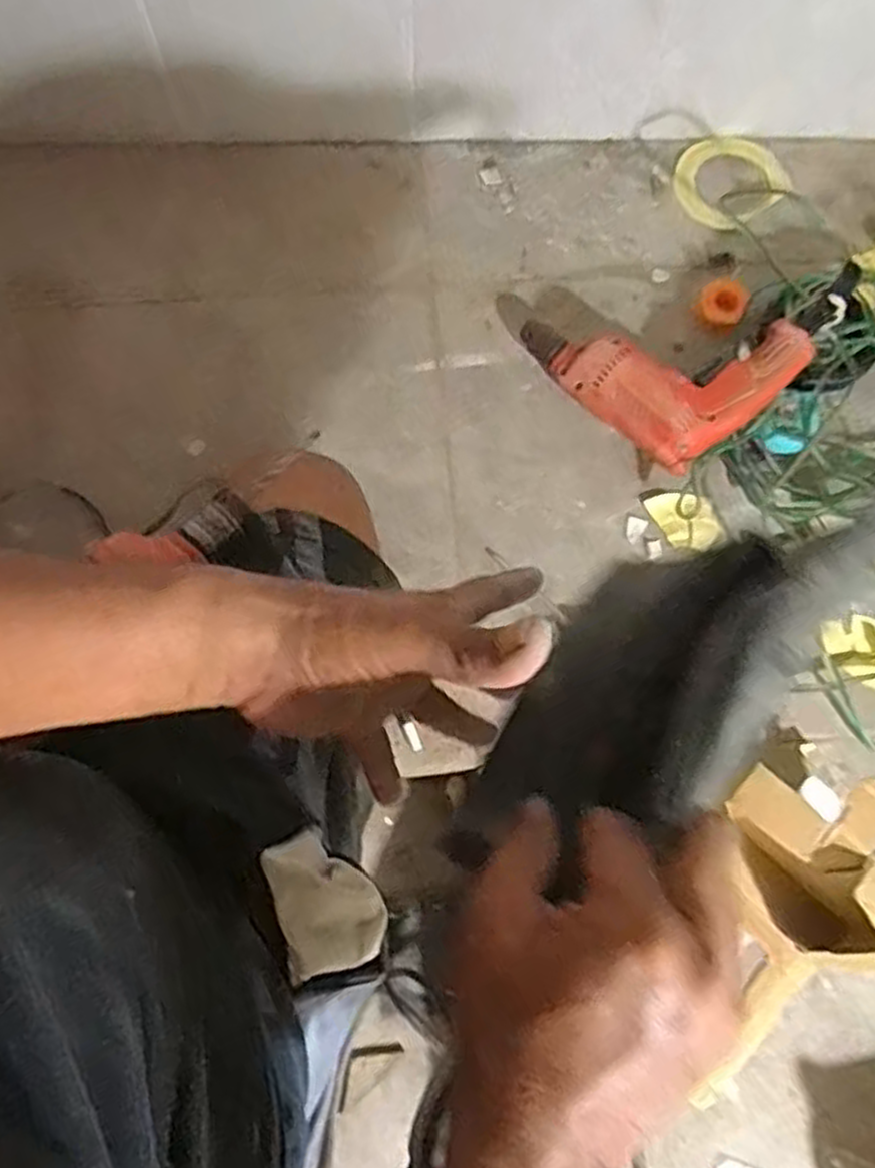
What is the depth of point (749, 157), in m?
0.894
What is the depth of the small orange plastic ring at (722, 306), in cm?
83.3
